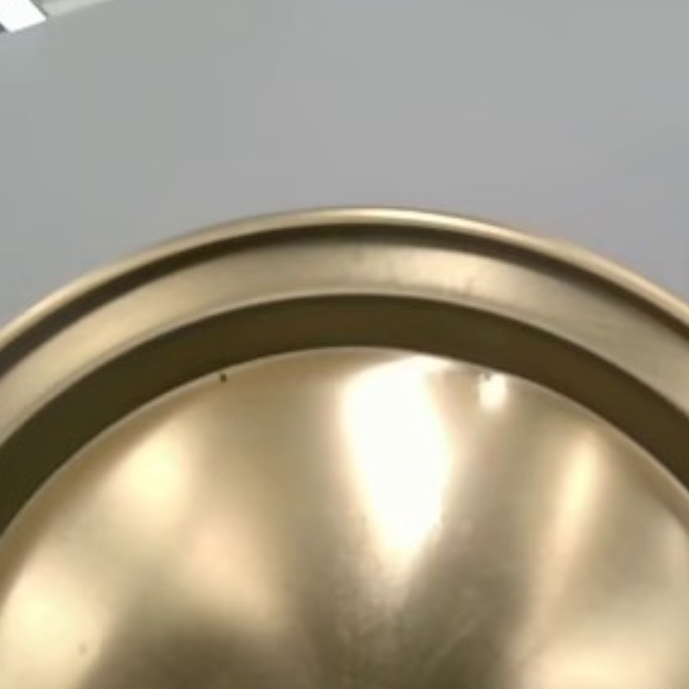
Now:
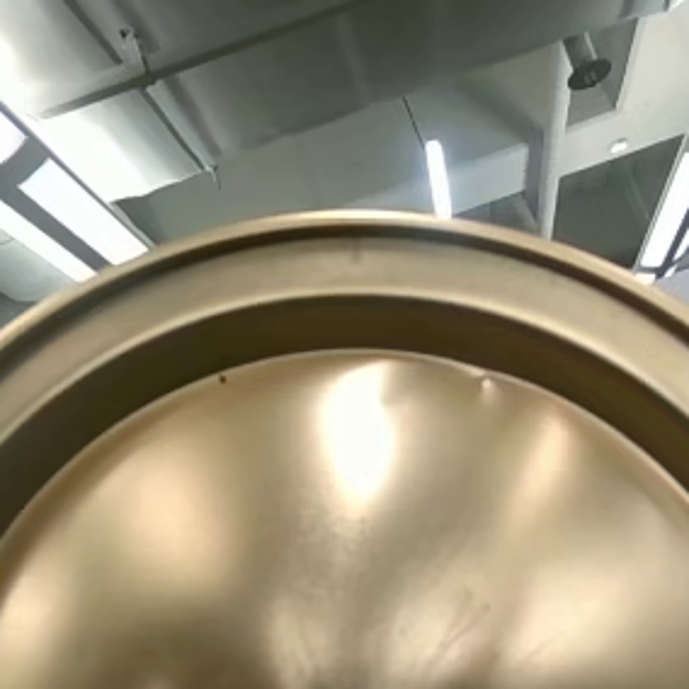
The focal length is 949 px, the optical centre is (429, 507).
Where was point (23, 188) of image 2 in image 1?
out of view
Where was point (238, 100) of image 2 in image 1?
out of view
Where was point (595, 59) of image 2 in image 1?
out of view
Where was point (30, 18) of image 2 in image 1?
out of view
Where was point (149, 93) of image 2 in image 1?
out of view
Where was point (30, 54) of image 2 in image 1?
out of view
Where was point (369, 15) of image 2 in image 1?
out of view
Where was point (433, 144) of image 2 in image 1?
out of view
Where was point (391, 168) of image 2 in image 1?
out of view
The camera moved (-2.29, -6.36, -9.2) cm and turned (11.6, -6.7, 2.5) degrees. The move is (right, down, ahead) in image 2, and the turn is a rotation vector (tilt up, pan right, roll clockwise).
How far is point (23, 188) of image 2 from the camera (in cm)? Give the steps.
Match in image 1: out of view, so can't triangulate
Estimated depth ≈ 209.6 cm
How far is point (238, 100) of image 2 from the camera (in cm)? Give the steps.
Match in image 1: out of view, so can't triangulate
Estimated depth ≈ 236.1 cm
